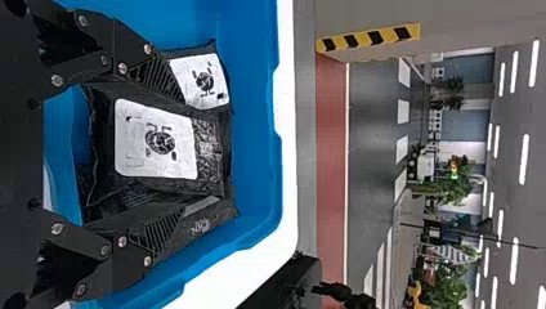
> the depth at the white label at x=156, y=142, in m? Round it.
Approximately 0.24 metres.
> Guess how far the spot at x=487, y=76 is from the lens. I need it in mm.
The spot at x=487, y=76 sits about 10430 millimetres away.
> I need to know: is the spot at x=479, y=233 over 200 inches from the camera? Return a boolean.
true
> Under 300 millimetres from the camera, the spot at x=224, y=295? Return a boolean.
false
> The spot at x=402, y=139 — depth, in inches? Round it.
The camera is 279 inches from the spot at x=402, y=139.
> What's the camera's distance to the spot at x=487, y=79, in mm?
10438 millimetres, roughly.
